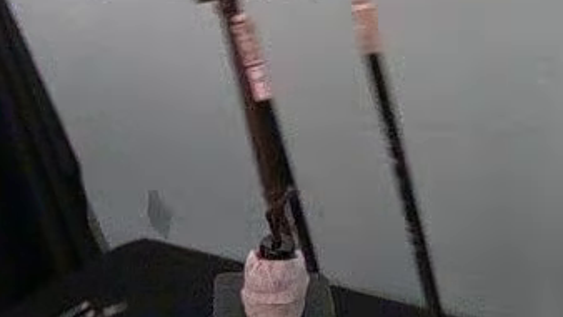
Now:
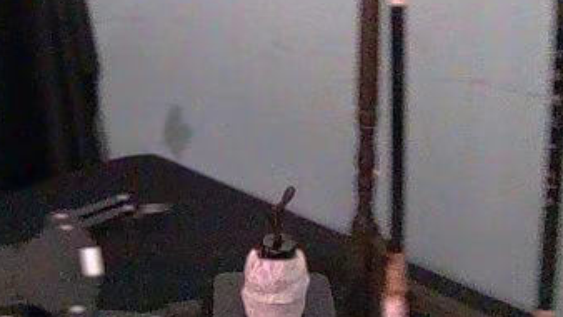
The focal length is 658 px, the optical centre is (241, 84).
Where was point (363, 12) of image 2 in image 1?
[246, 104]
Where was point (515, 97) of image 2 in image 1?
[427, 132]
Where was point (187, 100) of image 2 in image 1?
[160, 183]
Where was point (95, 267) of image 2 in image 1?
out of view
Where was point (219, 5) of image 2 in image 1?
[166, 92]
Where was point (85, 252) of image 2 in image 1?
out of view
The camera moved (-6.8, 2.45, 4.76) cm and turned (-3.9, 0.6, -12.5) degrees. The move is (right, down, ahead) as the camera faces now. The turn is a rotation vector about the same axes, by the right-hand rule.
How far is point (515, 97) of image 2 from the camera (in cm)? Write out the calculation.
Same point in image 1: (427, 132)
Lens distortion: small
Without the rotation = (427, 132) rotated by (3.9, -0.6, 12.5) degrees = (409, 125)
Disparity in x = 409 - 515 = -106 px
Pixels from centre = 409 - 241 = 168 px
Depth = (focal length * move right - pixels from centre * move ahead) / disparity = (658 * (-6.8) - 168 * 4.76) / (-106) = (-4474.4 - 799.68) / (-106) = -5274.08 / (-106) = 49.8 cm
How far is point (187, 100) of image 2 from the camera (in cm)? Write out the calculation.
Same point in image 1: (160, 183)
Lens distortion: small
Without the rotation = (160, 183) rotated by (3.9, -0.6, 12.5) degrees = (139, 118)
Disparity in x = 139 - 187 = -48 px
Pixels from centre = 139 - 241 = -102 px
Depth = (focal length * move right - pixels from centre * move ahead) / disparity = (658 * (-6.8) - (-102) * 4.76) / (-48) = (-4474.4 - (-485.52)) / (-48) = -3988.88 / (-48) = 83.1 cm
